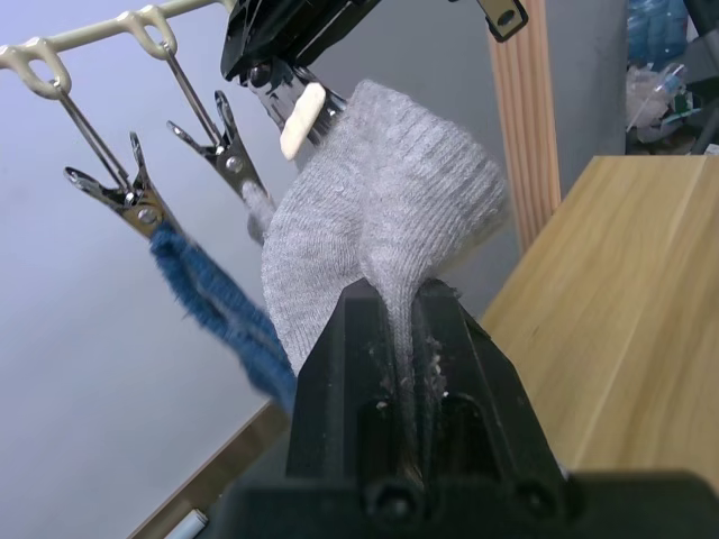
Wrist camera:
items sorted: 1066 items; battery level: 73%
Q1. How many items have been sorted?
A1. 1066 items have been sorted.

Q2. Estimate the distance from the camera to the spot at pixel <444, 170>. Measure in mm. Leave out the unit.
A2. 93

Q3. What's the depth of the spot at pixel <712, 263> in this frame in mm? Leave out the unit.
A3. 309

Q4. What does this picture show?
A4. A black gripper holds a light grey knitted fabric item beside a rack of hanging metal clips, with a wooden surface to the right.

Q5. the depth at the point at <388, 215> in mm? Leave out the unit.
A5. 94

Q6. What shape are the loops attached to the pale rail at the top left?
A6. They are rounded rings.

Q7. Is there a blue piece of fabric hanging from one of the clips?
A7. Yes, there is.

